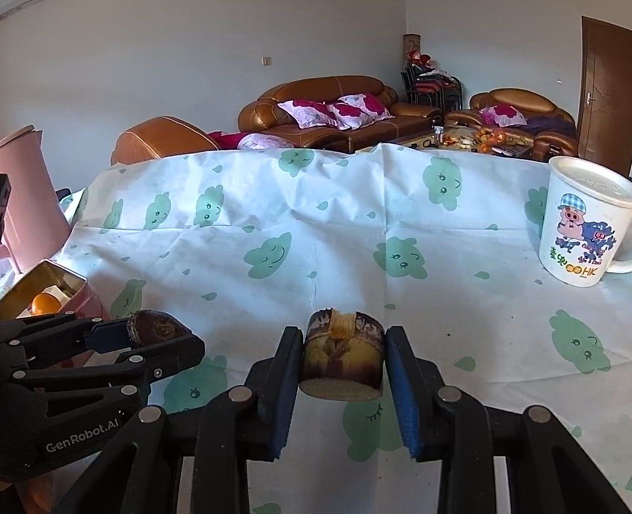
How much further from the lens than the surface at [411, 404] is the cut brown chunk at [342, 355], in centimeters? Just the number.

3.0

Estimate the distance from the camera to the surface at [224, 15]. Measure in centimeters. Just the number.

200.2

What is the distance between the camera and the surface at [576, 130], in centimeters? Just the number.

221.1

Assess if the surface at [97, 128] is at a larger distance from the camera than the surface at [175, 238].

Yep

